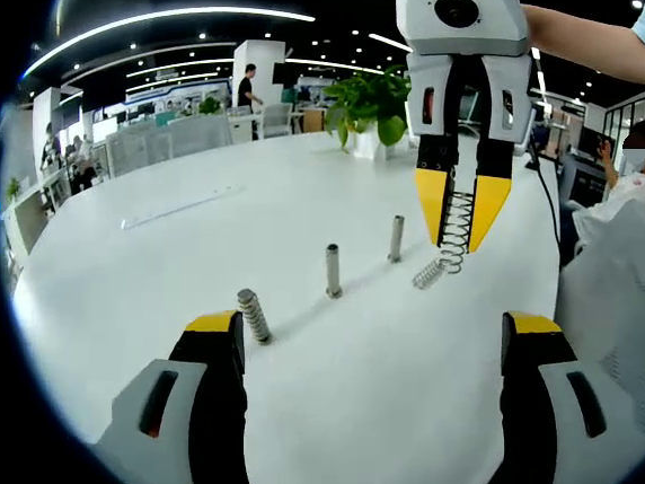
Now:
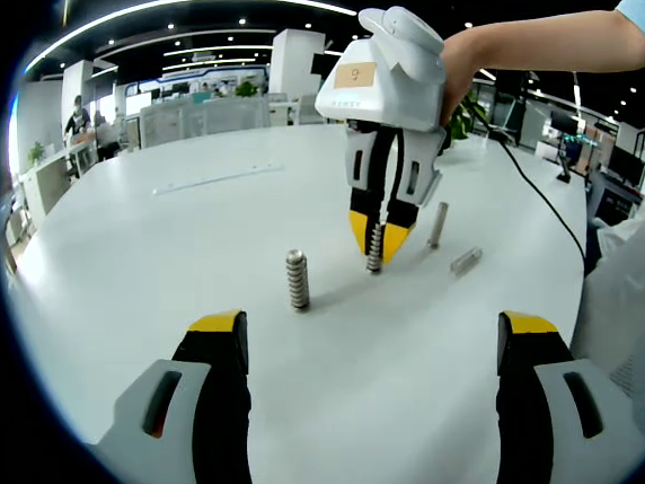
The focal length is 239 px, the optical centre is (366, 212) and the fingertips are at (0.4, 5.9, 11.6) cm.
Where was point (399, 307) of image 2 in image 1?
[365, 327]
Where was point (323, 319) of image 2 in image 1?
[288, 348]
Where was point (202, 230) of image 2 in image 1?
[172, 264]
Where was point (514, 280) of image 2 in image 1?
[487, 283]
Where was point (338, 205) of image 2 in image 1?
[300, 225]
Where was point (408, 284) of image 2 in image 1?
[372, 303]
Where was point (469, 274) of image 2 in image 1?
[435, 284]
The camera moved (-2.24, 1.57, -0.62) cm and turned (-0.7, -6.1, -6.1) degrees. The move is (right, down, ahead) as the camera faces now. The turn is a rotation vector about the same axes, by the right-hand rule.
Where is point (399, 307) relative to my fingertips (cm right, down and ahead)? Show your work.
Match in image 1: (365, 327)
Lens distortion: too large to triangulate
Depth ≈ 20.1 cm
Right of the camera ≈ 3.0 cm
Down from the camera ≈ 8.5 cm
From the fingertips = (right, down, depth) - fingertips = (3.0, 8.5, 20.1) - (0.4, 5.9, 11.6) = (2.6, 2.6, 8.5) cm
Is that point where the fingertips would close? no
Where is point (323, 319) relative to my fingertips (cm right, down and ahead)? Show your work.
Match in image 1: (288, 348)
Lens distortion: too large to triangulate
Depth ≈ 18.0 cm
Right of the camera ≈ -3.6 cm
Down from the camera ≈ 8.8 cm
From the fingertips = (right, down, depth) - fingertips = (-3.6, 8.8, 18.0) - (0.4, 5.9, 11.6) = (-4.0, 2.9, 6.4) cm
Is that point where the fingertips would close? no
